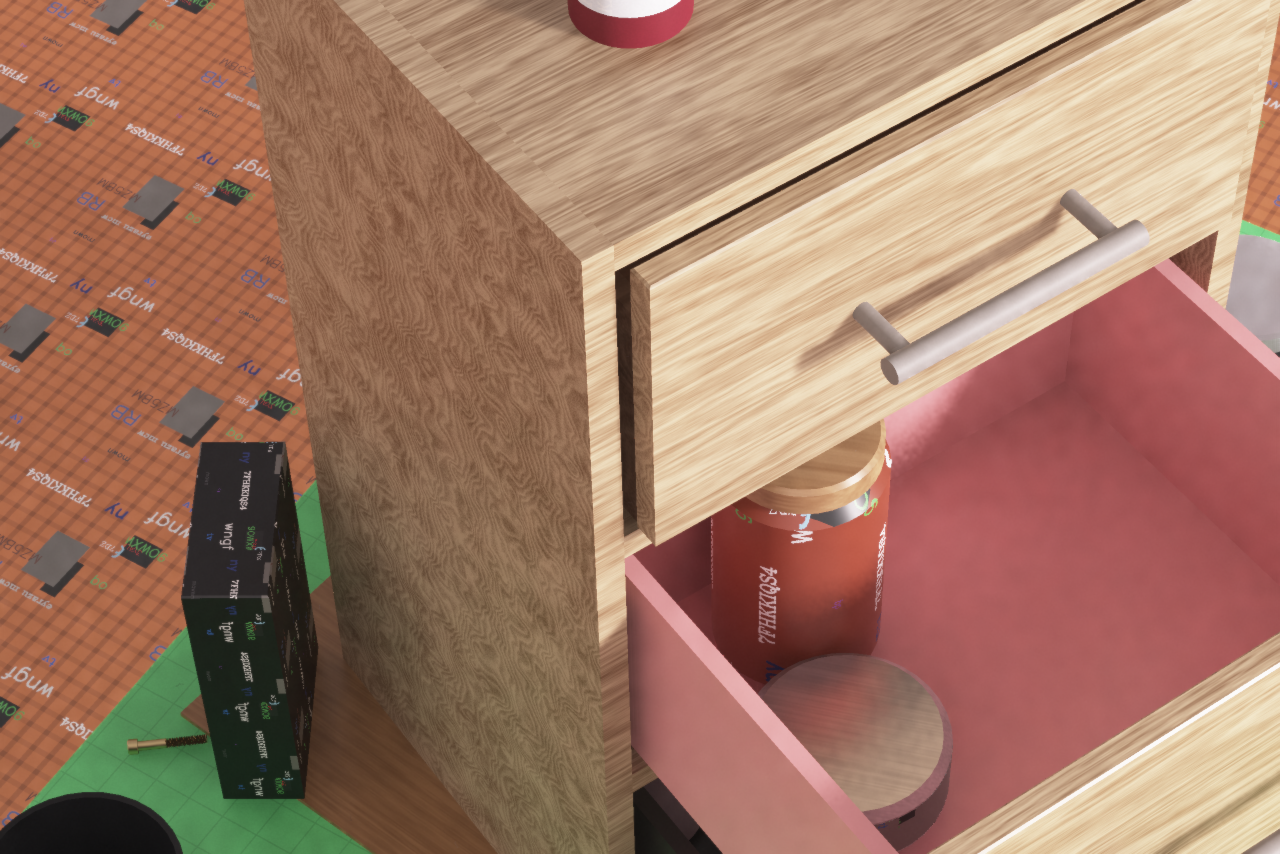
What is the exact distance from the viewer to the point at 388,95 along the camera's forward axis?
1.154 m

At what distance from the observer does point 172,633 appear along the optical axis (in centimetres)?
250.1

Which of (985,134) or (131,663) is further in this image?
(131,663)

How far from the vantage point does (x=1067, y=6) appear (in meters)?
1.149

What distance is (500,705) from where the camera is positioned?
138.7cm

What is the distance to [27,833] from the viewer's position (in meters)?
1.403

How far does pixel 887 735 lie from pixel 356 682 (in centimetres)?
37.0

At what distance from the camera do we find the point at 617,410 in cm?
114.1

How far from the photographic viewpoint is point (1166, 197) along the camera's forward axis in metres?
1.252

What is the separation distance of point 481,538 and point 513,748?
0.454ft

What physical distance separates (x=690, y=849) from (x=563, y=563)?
181mm

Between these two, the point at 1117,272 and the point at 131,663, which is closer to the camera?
the point at 1117,272

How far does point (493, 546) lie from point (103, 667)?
49.15 inches

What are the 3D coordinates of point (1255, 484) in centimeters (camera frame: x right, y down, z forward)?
(26.2, 2.4, 135.3)

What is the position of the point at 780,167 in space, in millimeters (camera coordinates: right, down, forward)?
(49, -90, 1105)

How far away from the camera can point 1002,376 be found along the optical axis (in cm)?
141.6

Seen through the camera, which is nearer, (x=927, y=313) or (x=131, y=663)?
(x=927, y=313)
